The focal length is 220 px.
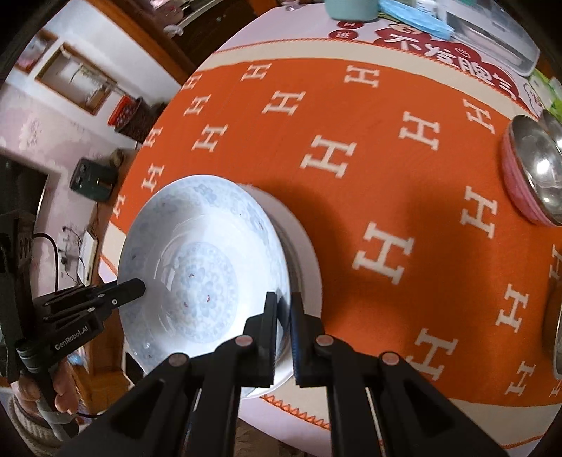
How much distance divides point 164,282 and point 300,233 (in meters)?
0.130

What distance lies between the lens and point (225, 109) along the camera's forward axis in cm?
27.1

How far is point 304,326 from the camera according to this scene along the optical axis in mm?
87

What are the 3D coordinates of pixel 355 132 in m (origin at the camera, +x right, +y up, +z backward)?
(0.080, 0.119, -0.201)

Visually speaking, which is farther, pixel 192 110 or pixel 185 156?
pixel 192 110

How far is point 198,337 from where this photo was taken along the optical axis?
0.497ft

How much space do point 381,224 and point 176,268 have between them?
0.605 ft

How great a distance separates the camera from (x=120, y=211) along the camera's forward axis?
0.314 meters

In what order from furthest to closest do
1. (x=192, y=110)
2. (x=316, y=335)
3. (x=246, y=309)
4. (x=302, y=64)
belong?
(x=192, y=110)
(x=302, y=64)
(x=246, y=309)
(x=316, y=335)

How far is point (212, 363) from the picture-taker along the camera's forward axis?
0.199 feet

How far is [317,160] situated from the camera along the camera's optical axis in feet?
0.685

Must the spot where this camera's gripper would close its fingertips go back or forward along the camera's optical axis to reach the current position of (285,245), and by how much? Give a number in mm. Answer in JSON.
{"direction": "forward", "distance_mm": 55}

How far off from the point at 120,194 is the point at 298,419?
18.24 inches

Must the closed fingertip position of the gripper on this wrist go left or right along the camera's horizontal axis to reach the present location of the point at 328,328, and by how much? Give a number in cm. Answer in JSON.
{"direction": "right", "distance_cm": 4.0}

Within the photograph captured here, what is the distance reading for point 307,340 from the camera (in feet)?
0.258

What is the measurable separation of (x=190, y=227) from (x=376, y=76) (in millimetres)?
298

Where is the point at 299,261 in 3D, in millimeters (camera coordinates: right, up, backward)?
(15, -16, -177)

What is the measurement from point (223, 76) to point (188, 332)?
0.406m

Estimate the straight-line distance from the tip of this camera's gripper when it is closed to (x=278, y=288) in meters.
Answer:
0.013

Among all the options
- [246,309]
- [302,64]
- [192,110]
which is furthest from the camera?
[192,110]

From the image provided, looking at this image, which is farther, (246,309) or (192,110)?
(192,110)

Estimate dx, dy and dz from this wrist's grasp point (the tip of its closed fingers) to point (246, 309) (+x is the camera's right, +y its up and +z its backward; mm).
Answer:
(-26, -10, -13)

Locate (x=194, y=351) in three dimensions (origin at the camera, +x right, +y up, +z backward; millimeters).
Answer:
(-72, -90, -151)

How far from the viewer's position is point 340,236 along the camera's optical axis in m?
0.188

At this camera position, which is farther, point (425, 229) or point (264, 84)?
point (264, 84)

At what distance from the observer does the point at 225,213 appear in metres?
0.153
